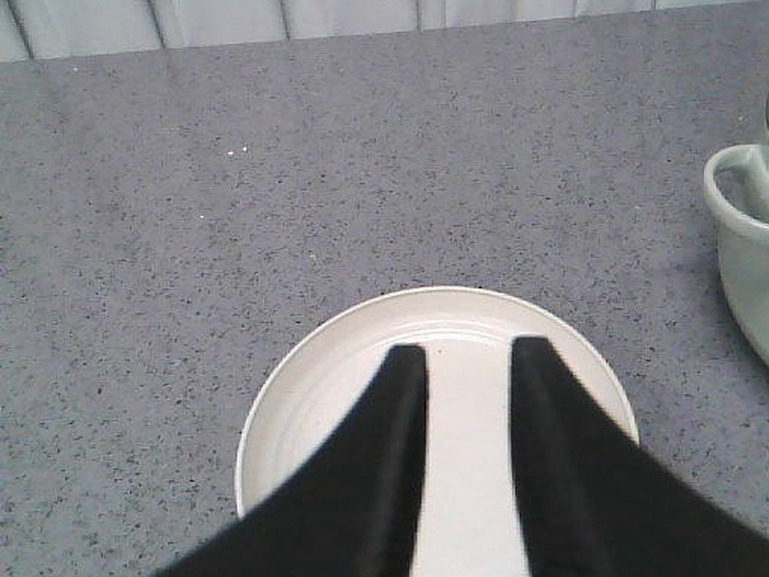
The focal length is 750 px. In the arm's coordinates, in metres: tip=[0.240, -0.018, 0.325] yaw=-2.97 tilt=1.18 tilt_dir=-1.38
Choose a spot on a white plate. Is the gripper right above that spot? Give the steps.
White plate: pixel (469, 552)
Where the gripper would land: below the image
Error right in the image ≈ -0.003 m
Error up in the image ≈ 0.074 m
Image right, in the arm's axes = (cos(yaw), sin(yaw)) = (cos(-2.97), sin(-2.97)) = (-0.985, -0.171)
Image up, in the arm's axes = (-sin(yaw), cos(yaw)) = (0.171, -0.985)
Move = error right · image right + error up · image up = -0.003 · (-0.985, -0.171) + 0.074 · (0.171, -0.985) = (0.016, -0.072) m
New position = tip + move = (0.240, -0.018) + (0.016, -0.072) = (0.256, -0.090) m
Length of the move = √(0.016² + (-0.072)²) = 0.074 m
Lined up (within 0.02 m)? 0.074 ≥ 0.02, so no
